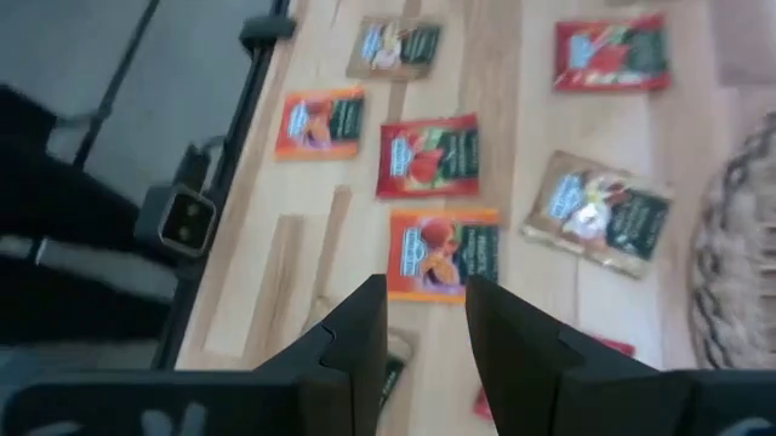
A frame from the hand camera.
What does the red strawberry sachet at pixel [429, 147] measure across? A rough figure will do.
I'd estimate 75 millimetres.
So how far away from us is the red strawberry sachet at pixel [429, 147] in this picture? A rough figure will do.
It's 301 millimetres away.
